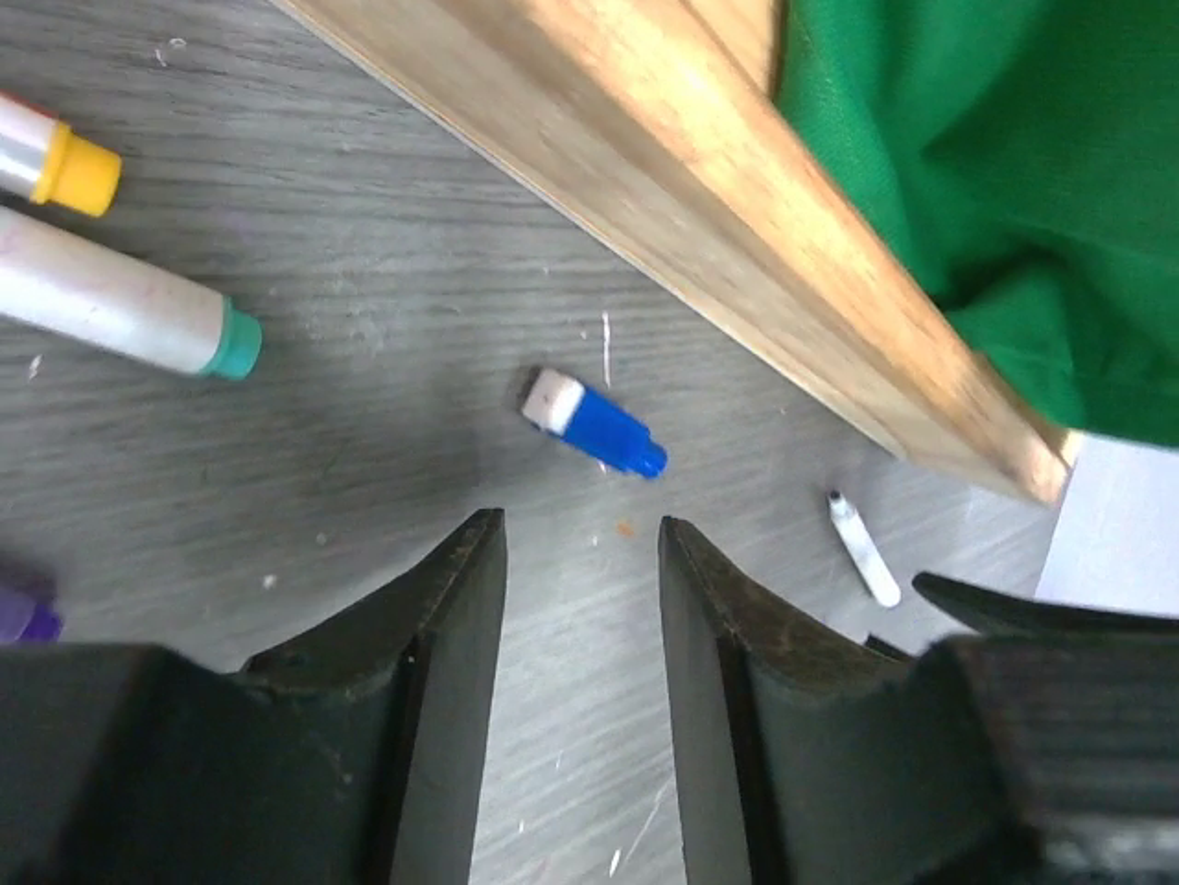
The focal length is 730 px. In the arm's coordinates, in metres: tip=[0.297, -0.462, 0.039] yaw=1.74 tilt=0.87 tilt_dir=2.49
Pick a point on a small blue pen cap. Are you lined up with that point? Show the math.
Small blue pen cap: at (562, 406)
Going straight down, the gripper lands at: (522, 497)
Error right in the image ≈ 0.003 m
Error up in the image ≈ 0.024 m
Image right, in the arm's axes = (cos(yaw), sin(yaw)) = (cos(1.74), sin(1.74)) = (-0.168, 0.986)
Image up, in the arm's axes = (-sin(yaw), cos(yaw)) = (-0.986, -0.168)
Move = error right * image right + error up * image up = 0.003 * (-0.168, 0.986) + 0.024 * (-0.986, -0.168) = (-0.024, -0.001) m
New position = tip + move = (0.297, -0.462) + (-0.024, -0.001) = (0.273, -0.463) m
Distance to move = sqrt((-0.024)^2 + (-0.001)^2) = 0.024 m
Lined up (within 0.02 m)? 0.024 >= 0.02, so no
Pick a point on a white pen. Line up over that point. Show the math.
White pen: at (844, 517)
Going straight down, the gripper lands at: (522, 497)
Error right in the image ≈ 0.128 m
Error up in the image ≈ -0.038 m
Image right, in the arm's axes = (cos(yaw), sin(yaw)) = (cos(1.74), sin(1.74)) = (-0.168, 0.986)
Image up, in the arm's axes = (-sin(yaw), cos(yaw)) = (-0.986, -0.168)
Move = error right * image right + error up * image up = 0.128 * (-0.168, 0.986) + (-0.038) * (-0.986, -0.168) = (0.016, 0.133) m
New position = tip + move = (0.297, -0.462) + (0.016, 0.133) = (0.313, -0.329) m
Distance to move = sqrt(0.016^2 + 0.133^2) = 0.134 m
Lined up before moving (within 0.02 m)? 0.134 >= 0.02, so no
